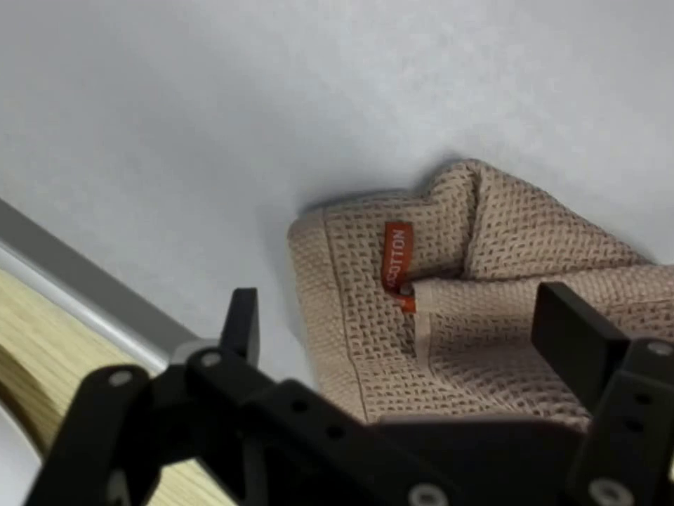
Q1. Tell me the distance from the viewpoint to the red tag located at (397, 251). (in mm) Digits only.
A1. 217

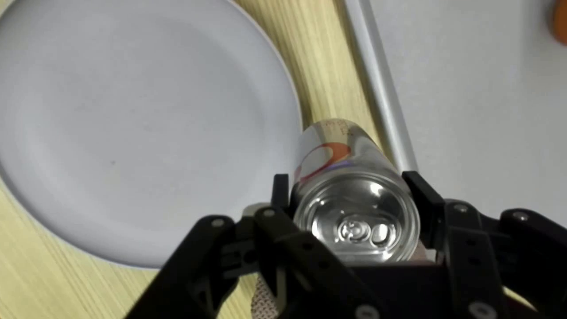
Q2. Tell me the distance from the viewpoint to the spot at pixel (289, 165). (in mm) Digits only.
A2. 286

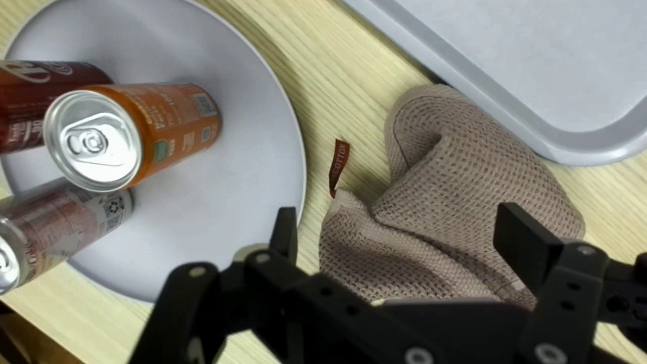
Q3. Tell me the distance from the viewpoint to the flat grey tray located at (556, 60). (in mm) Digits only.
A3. 243

